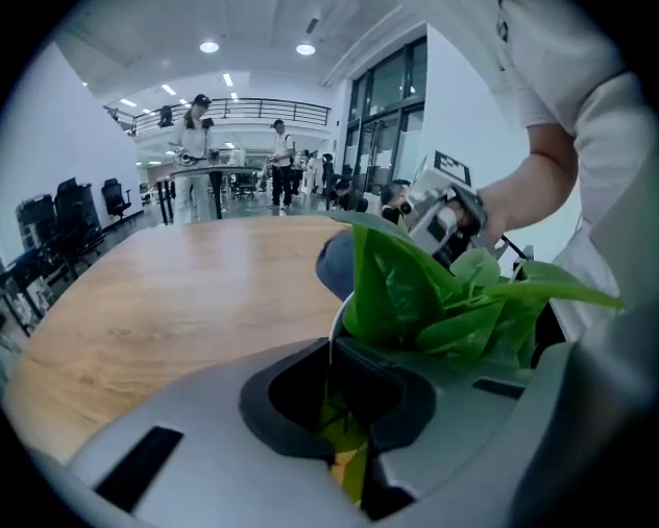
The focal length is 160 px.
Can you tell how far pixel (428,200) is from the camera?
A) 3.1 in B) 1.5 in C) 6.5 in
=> C) 6.5 in
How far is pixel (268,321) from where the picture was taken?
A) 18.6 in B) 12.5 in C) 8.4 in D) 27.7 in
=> C) 8.4 in
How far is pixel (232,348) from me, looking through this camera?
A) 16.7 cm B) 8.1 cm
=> A) 16.7 cm
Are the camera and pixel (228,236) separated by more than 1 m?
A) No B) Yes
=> A) No
